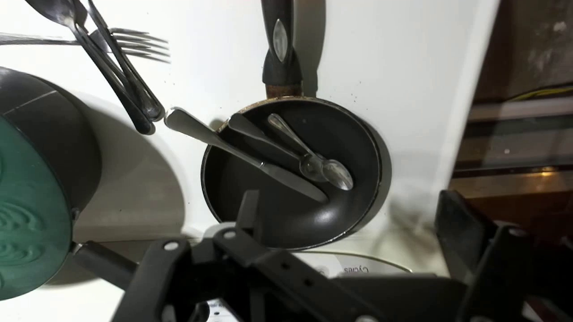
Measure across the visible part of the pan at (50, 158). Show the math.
True span ≈ 18.5 cm
Edge pixels: (50, 86), (50, 277)
Span in pixels = 277 − 86 = 191 px
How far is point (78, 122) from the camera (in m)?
0.335
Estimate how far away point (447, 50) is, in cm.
35.1
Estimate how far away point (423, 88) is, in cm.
37.0
